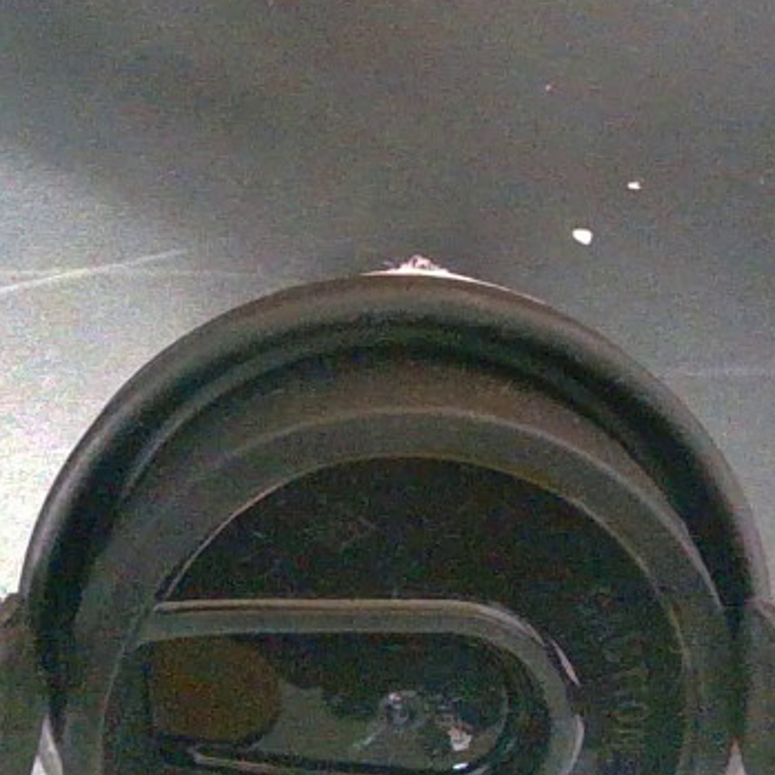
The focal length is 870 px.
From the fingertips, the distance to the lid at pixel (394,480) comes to 23 millimeters.
